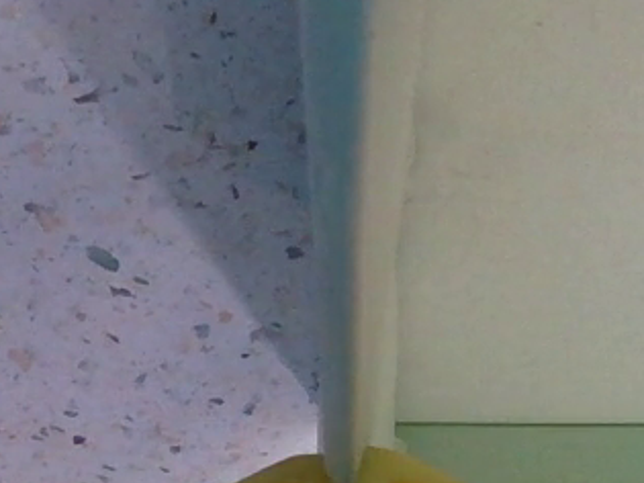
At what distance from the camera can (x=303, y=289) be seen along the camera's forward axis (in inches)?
4.96

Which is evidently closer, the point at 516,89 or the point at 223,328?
the point at 516,89

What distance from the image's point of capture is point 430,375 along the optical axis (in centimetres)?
13.3

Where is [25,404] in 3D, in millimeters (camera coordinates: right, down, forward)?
(-52, 28, 141)

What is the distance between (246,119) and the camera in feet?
0.360

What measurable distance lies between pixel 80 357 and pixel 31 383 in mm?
11

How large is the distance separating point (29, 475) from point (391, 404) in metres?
0.071

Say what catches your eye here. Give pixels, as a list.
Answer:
- paper box (364, 187)

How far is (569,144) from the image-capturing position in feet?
0.355

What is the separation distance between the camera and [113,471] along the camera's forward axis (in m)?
0.151

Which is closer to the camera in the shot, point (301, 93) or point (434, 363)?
point (301, 93)

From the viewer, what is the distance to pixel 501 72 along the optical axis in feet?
0.336

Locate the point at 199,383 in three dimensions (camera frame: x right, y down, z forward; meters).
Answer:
(-0.021, 0.024, 0.138)

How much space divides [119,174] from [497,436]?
77 millimetres

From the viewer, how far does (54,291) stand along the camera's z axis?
127 millimetres

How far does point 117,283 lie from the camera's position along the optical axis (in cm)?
12.6

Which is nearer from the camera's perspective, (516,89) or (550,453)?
(516,89)

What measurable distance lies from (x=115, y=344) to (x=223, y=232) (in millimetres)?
30
